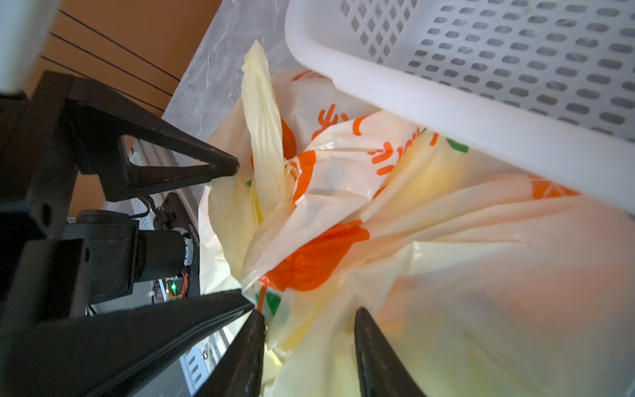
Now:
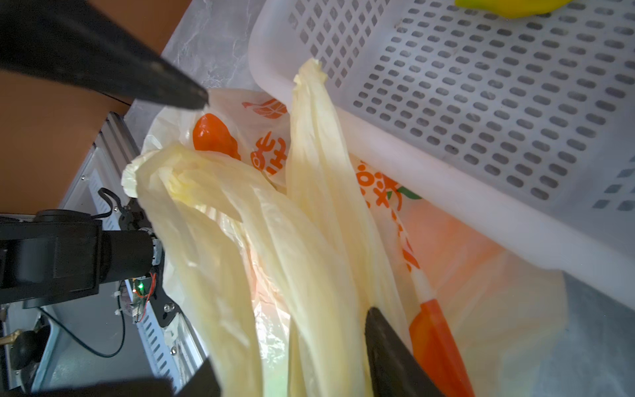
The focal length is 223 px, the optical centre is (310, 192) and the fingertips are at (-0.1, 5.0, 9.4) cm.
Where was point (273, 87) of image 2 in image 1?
[316, 60]
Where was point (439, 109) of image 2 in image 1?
[508, 80]
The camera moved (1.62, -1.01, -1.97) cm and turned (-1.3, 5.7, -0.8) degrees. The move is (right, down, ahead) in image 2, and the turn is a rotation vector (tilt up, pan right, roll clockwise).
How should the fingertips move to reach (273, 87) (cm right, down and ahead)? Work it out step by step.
Same point in image 1: (316, 60)
Lens distortion: small
Without the rotation = (316, 60) rotated by (1.3, -5.7, 0.8) degrees = (296, 53)
Parallax in y = 53 - 87 = -34 px
Pixels from centre = 53 - 192 = -139 px
Depth = (focal length · move down - pixels from centre · move ahead) / parallax = (223 · (-1.01) - (-139) · (-1.97)) / (-34) = (-225.23 - 273.83) / (-34) = -499.06 / (-34) = 14.7 cm
Right of the camera ≈ -2.4 cm
Down from the camera ≈ -6.5 cm
From the fingertips = (right, down, depth) - fingertips = (-2.4, -6.5, 14.7) - (-0.1, 5.0, 9.4) = (-2.3, -11.5, 5.3) cm
Between the fingers? no
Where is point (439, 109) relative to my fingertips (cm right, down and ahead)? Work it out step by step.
Same point in image 1: (508, 80)
Lens distortion: small
Without the rotation = (508, 80) rotated by (1.3, -5.7, 0.8) degrees = (475, 85)
Parallax in x = 475 - 439 = 36 px
Pixels from centre = 475 - 310 = 165 px
Depth = (focal length · move right - pixels from centre · move ahead) / parallax = (223 · 1.62 - 165 · (-1.97)) / 36 = (361.26 - (-325.05)) / 36 = 686.31 / 36 = 19.1 cm
Right of the camera ≈ 11.1 cm
Down from the camera ≈ -6.7 cm
From the fingertips = (right, down, depth) - fingertips = (11.1, -6.7, 19.1) - (-0.1, 5.0, 9.4) = (11.2, -11.7, 9.7) cm
Between the fingers? no
